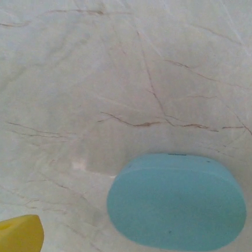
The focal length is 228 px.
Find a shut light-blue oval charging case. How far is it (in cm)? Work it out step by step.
Position in the image: (177, 201)
Opposite edges: (107, 198), (245, 205)
Span in the image = √((245 − 107)² + (205 − 198)²) = 138 px
Real span ≈ 5.7 cm
Depth = focal length × real span ÷ span in the image = 228 × 5.7 ÷ 138 = 9.4 cm
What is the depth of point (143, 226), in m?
0.099
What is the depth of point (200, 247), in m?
0.098
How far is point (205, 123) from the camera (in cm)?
10.7
